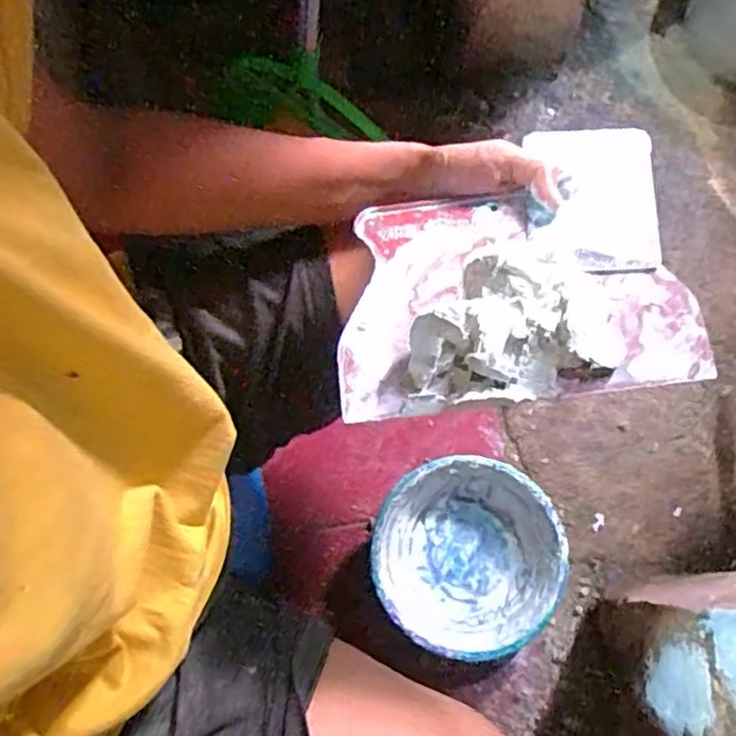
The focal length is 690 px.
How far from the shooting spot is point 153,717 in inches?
18.12

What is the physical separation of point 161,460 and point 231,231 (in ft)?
0.57

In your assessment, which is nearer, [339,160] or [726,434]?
[339,160]

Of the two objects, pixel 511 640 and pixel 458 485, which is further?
pixel 458 485

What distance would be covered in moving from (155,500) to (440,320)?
204 mm

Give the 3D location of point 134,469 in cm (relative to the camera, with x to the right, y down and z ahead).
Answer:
(-13.7, 6.0, 40.7)

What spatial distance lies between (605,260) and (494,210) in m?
0.08

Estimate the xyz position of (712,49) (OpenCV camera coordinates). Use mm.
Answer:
(495, -456, 983)

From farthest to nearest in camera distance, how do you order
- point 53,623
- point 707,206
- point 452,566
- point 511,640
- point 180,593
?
point 707,206
point 452,566
point 511,640
point 180,593
point 53,623

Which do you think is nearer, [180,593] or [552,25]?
[180,593]

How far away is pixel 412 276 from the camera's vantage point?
43.3 centimetres

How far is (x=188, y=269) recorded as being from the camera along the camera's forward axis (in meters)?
0.50

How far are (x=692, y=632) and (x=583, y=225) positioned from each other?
0.31 metres

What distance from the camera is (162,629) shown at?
1.405ft

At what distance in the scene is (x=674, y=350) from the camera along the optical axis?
1.292 ft

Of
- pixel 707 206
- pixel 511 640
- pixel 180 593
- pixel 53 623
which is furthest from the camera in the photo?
pixel 707 206

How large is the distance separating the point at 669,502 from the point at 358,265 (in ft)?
1.73

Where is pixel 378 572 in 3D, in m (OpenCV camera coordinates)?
(0.011, 0.212, 0.703)

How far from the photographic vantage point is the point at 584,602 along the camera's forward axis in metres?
0.75

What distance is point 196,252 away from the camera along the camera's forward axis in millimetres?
495

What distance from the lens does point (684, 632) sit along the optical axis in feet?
1.64

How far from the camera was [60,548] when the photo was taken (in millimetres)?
315

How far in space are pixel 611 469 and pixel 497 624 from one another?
228 millimetres
